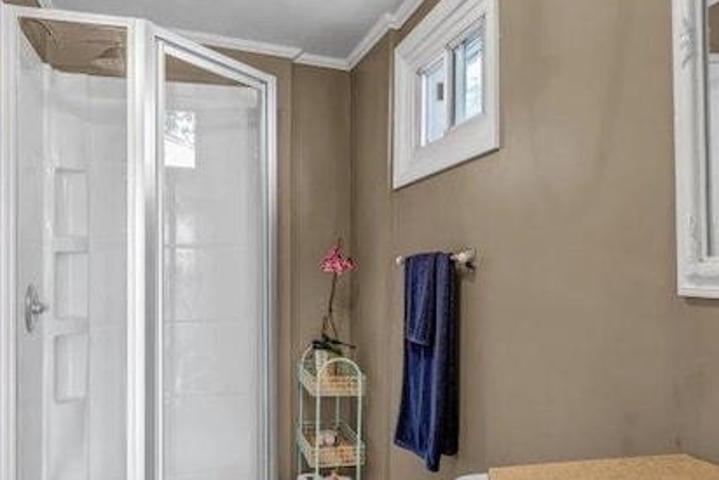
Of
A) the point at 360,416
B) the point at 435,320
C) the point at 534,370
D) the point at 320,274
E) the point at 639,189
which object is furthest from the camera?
the point at 320,274

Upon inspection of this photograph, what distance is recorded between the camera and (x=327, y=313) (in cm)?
310

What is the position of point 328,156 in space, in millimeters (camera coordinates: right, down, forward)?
(-177, -472, 3181)

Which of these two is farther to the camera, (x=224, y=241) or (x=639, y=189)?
(x=224, y=241)

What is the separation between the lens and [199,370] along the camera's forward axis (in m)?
2.61

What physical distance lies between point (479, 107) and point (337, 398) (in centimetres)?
172

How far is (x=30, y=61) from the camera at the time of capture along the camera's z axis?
1.99 metres

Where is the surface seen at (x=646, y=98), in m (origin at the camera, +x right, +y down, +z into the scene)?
(0.61, -0.30, 1.22)

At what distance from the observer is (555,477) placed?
920mm

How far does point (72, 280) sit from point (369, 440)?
5.24 ft

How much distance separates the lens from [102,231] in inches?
86.7

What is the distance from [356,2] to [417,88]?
47 cm

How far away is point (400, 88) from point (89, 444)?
2034 mm

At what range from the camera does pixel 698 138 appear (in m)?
1.06

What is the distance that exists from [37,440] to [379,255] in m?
1.65

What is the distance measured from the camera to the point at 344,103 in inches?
128

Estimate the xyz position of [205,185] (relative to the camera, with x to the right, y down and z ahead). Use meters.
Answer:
(-0.74, -0.26, 2.66)

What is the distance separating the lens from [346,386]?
260 cm

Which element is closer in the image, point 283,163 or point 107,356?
point 107,356

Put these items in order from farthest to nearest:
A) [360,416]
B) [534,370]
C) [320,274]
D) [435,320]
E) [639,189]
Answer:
[320,274] > [360,416] > [435,320] > [534,370] > [639,189]

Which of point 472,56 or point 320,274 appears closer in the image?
point 472,56

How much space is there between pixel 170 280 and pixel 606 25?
6.15 ft

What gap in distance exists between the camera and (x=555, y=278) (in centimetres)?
151
